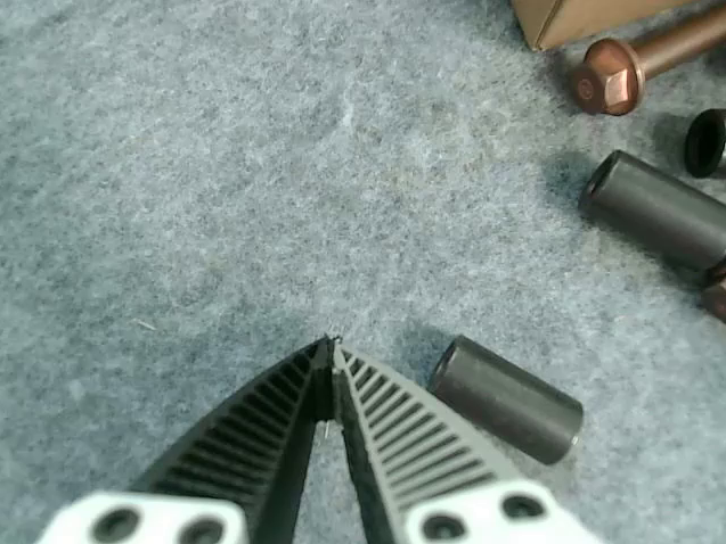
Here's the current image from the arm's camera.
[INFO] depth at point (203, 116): 148 millimeters.
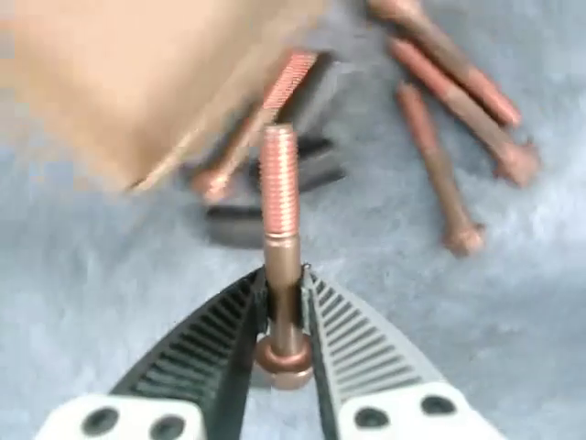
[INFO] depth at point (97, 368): 210 millimeters.
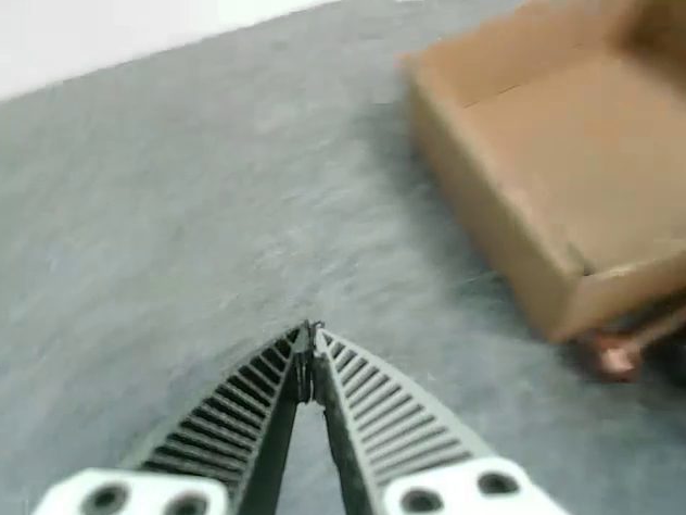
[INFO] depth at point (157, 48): 427 millimeters.
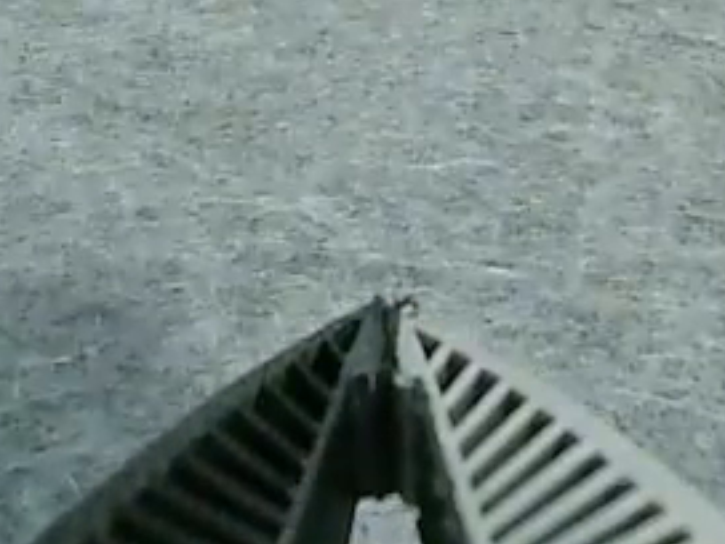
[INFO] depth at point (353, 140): 239 millimeters.
